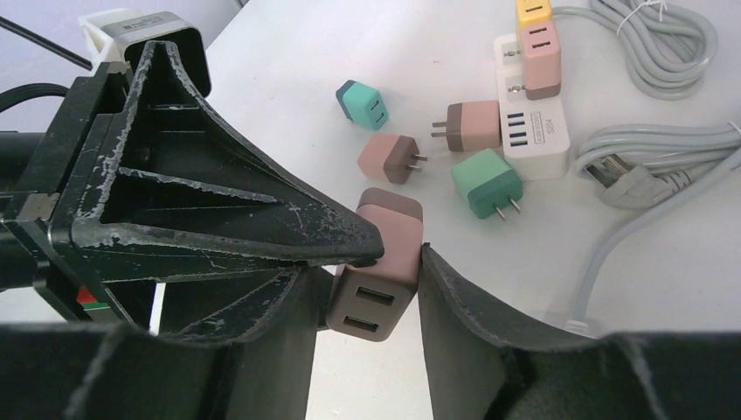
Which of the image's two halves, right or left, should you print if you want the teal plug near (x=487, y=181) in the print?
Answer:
right
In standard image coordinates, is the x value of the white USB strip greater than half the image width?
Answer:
yes
